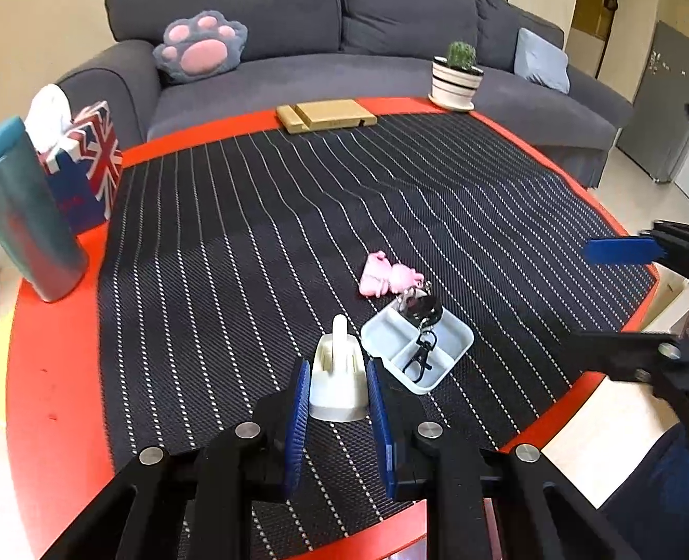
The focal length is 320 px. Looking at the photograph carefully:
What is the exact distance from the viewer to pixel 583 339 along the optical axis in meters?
0.097

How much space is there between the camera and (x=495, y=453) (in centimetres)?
7.0

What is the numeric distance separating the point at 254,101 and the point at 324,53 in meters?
0.599

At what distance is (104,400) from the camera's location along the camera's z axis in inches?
6.12

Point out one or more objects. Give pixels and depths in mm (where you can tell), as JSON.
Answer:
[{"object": "black key ring", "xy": [421, 319]}, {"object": "pale divided tray", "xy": [410, 347], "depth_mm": 180}, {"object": "potted cactus", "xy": [458, 75], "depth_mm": 439}, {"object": "teal tumbler", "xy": [21, 210]}, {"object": "wooden stand", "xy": [328, 116], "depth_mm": 395}, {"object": "pink pig charm", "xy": [385, 277], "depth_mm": 221}]

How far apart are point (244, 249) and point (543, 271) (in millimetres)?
264

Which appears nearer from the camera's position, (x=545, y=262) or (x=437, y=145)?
(x=545, y=262)

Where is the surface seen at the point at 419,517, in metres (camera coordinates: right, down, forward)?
(0.041, 0.125, 0.132)

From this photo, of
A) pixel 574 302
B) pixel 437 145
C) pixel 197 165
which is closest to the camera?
pixel 574 302

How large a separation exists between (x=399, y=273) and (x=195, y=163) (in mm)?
276

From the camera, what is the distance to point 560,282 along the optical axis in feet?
0.818

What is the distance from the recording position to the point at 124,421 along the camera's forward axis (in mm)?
149

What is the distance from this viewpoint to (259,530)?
123 millimetres

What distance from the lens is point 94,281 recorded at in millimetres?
215

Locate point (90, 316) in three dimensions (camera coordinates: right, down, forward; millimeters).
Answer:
(-201, 27, 194)

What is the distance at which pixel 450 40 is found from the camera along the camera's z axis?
3.277 ft

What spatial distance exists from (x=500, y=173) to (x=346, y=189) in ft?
0.697

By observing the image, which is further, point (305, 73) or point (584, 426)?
point (305, 73)
